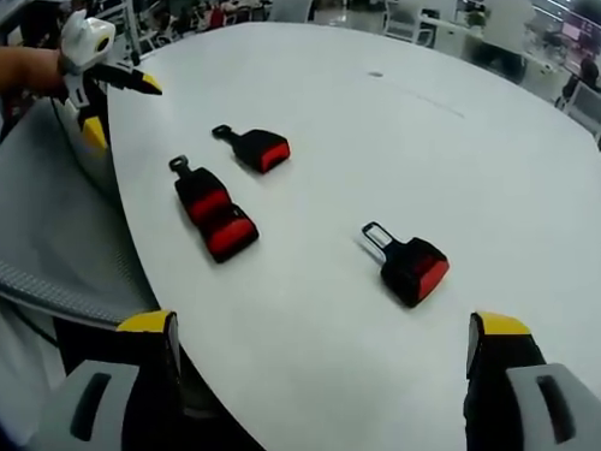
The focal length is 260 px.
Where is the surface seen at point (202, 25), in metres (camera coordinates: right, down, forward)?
(-1.574, -3.033, 2.820)

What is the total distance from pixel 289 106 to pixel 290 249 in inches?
13.42

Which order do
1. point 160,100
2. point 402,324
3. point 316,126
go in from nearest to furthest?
point 402,324 → point 316,126 → point 160,100

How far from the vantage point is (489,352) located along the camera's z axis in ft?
0.208

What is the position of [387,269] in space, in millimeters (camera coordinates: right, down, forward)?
(79, 41, 221)

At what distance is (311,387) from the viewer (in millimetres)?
174

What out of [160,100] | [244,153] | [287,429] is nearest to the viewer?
[287,429]

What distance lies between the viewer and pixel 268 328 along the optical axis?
208 millimetres

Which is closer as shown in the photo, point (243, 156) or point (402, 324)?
point (402, 324)

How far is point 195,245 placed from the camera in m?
0.266

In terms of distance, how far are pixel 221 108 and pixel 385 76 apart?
47.4 centimetres

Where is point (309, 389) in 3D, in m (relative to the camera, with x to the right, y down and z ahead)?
(0.005, 0.131, 0.174)

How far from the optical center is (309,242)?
0.266m

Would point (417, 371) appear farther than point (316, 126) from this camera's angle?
No

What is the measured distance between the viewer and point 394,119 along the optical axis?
44.4 cm

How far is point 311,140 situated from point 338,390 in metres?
0.348

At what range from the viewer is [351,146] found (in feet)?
1.244

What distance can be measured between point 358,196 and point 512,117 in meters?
0.674

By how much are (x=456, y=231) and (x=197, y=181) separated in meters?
0.317

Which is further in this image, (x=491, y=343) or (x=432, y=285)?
(x=432, y=285)

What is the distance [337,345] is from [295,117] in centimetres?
39.6

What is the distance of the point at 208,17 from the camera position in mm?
2752

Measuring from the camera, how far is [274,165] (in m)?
0.342
